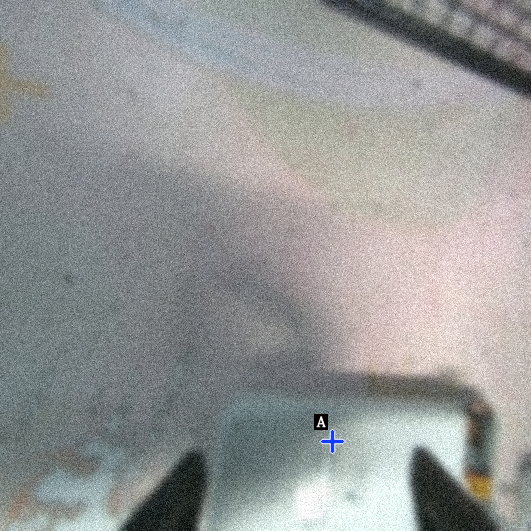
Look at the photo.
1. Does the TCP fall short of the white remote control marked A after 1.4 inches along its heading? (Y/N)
N
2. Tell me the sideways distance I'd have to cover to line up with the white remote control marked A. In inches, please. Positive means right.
+0.5
